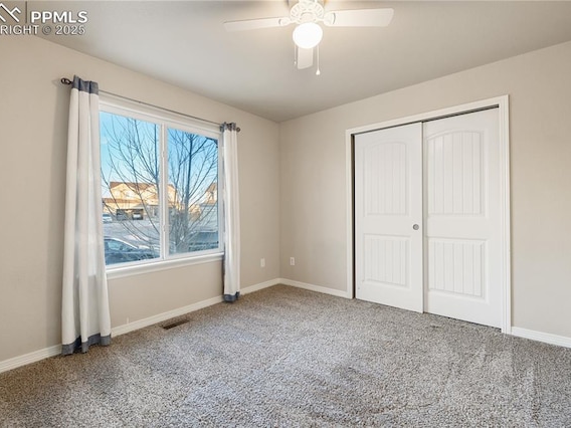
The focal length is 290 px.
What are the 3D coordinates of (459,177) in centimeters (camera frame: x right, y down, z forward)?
(173, -36, 293)

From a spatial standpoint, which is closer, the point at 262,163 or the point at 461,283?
the point at 461,283

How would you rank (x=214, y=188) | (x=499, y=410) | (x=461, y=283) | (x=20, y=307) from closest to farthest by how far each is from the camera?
(x=499, y=410) → (x=20, y=307) → (x=461, y=283) → (x=214, y=188)

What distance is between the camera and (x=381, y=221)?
348cm

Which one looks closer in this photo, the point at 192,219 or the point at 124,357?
the point at 124,357

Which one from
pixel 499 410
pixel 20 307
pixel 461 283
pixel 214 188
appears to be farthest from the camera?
pixel 214 188

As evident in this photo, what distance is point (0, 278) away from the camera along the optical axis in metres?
2.03

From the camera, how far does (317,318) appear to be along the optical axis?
3.02 meters

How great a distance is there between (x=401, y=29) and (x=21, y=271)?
3279 millimetres

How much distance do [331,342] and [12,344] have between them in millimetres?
2377

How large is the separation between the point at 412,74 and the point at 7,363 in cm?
409

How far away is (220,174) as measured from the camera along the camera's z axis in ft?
11.7

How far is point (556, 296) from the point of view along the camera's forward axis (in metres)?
2.42

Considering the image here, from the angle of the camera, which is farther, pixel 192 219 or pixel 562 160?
pixel 192 219

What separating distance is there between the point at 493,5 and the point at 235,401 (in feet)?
9.71

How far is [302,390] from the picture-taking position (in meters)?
1.83

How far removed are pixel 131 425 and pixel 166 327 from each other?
1.32 meters

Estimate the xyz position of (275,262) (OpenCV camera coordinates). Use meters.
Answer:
(-0.15, 0.73, 4.39)

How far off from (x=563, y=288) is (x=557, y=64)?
1809 mm

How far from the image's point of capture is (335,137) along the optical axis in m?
3.79

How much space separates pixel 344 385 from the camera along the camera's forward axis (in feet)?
6.19

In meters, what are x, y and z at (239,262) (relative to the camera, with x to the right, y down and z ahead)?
(-0.58, 0.61, 3.70)

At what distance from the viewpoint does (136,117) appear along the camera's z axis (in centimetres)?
287
